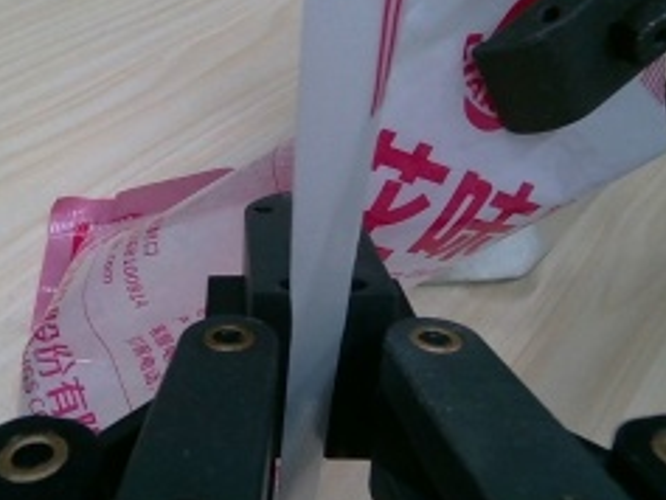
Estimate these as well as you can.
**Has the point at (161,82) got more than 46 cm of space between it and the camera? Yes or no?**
No

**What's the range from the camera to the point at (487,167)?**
Roughly 16.5 cm.

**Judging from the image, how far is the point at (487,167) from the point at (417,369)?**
It's about 10.4 cm.

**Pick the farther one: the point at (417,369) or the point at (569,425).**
The point at (569,425), it's more distant.

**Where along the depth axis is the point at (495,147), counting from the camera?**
About 16.3 cm.

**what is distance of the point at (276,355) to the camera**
It's 7.4 cm away.

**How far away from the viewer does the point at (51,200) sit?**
It's 20.2 cm away.

